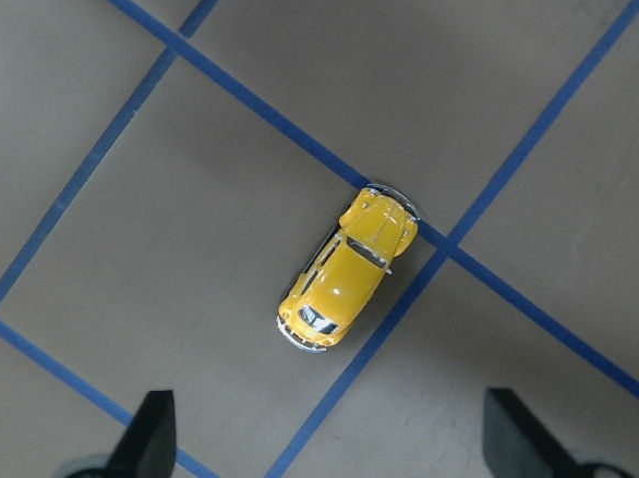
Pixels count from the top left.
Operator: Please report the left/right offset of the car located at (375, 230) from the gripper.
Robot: Just about 0.042 meters right.
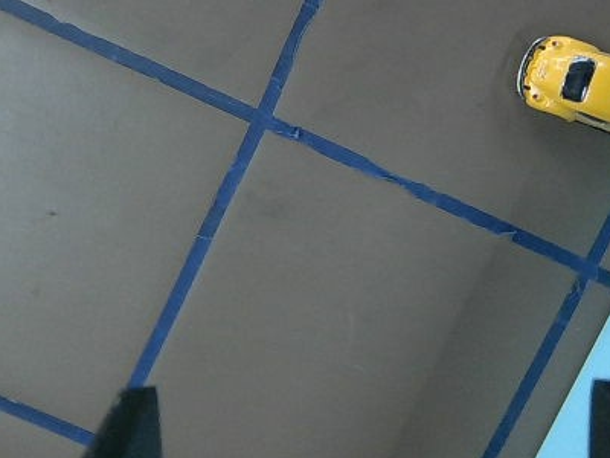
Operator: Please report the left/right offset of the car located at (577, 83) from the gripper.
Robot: Just about 0.141 meters right.
